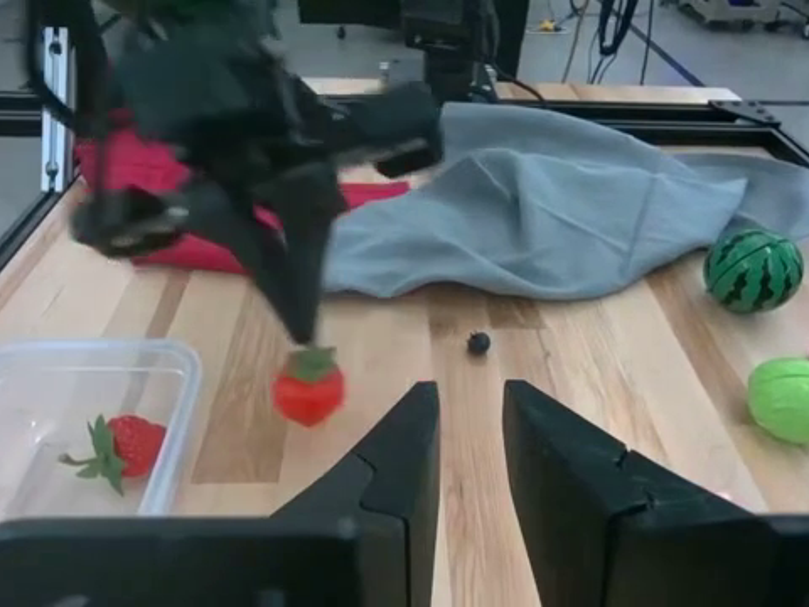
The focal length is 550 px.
the dark green striped melon ball less than 7.3 inches from the end effector fingertips
Return a boolean.
=> False
Can you tell me the distance from the gripper's fingers to the grey cloth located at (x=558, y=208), in inches?
=> About 14.7 inches.
